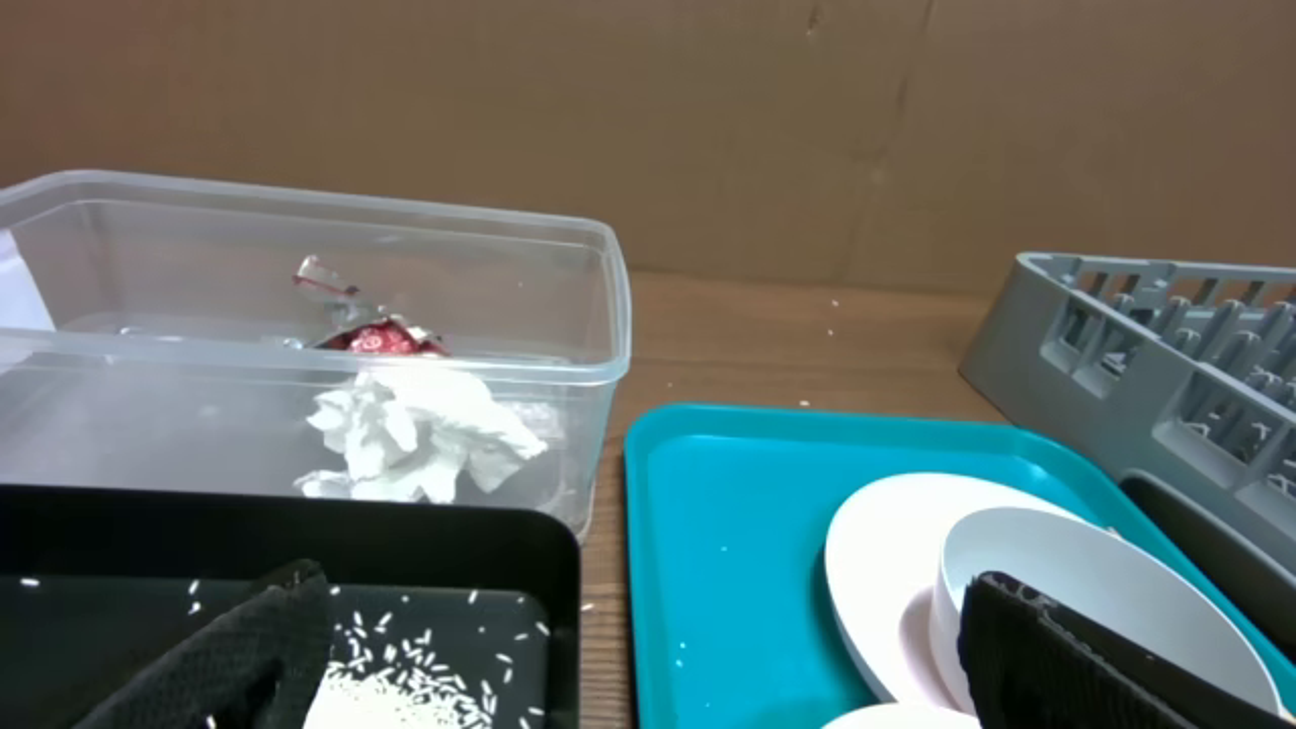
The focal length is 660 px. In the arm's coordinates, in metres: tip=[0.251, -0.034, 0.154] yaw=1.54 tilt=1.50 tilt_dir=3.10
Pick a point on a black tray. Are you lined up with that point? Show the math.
Black tray: pixel (470, 570)
Spot straight below the gripper: below the image
Gap right in the image ≈ -0.055 m
Gap up in the image ≈ 0.133 m
Image right, in the arm's axes = (cos(yaw), sin(yaw)) = (cos(1.54), sin(1.54)) = (0.031, 1.000)
Image up, in the arm's axes = (-sin(yaw), cos(yaw)) = (-1.000, 0.031)
Move = gap right · image right + gap up · image up = -0.055 · (0.031, 1.000) + 0.133 · (-1.000, 0.031) = (-0.135, -0.051) m
Target = tip + move = (0.251, -0.034) + (-0.135, -0.051) = (0.116, -0.085) m
Length of the move = √((-0.135)² + (-0.051)²) = 0.144 m
Lined up (within 0.02 m)? 0.144 ≥ 0.02, so no
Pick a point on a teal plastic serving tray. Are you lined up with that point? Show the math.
Teal plastic serving tray: pixel (744, 474)
Spot straight below the gripper: below the image
Gap right in the image ≈ 0.079 m
Gap up in the image ≈ 0.234 m
Image right, in the arm's axes = (cos(yaw), sin(yaw)) = (cos(1.54), sin(1.54)) = (0.031, 1.000)
Image up, in the arm's axes = (-sin(yaw), cos(yaw)) = (-1.000, 0.031)
Move = gap right · image right + gap up · image up = 0.079 · (0.031, 1.000) + 0.234 · (-1.000, 0.031) = (-0.232, 0.086) m
Target = tip + move = (0.251, -0.034) + (-0.232, 0.086) = (0.019, 0.052) m
Length of the move = √((-0.232)² + 0.086²) = 0.247 m
Lined up (within 0.02 m)? 0.247 ≥ 0.02, so no
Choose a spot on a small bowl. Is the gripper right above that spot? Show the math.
Small bowl: pixel (1074, 559)
Spot straight below the gripper: below the image
Gap right in the image ≈ 0.219 m
Gap up in the image ≈ 0.154 m
Image right, in the arm's axes = (cos(yaw), sin(yaw)) = (cos(1.54), sin(1.54)) = (0.031, 1.000)
Image up, in the arm's axes = (-sin(yaw), cos(yaw)) = (-1.000, 0.031)
Move = gap right · image right + gap up · image up = 0.219 · (0.031, 1.000) + 0.154 · (-1.000, 0.031) = (-0.147, 0.224) m
Target = tip + move = (0.251, -0.034) + (-0.147, 0.224) = (0.104, 0.190) m
Length of the move = √((-0.147)² + 0.224²) = 0.268 m
Lined up (within 0.02 m)? 0.268 ≥ 0.02, so no
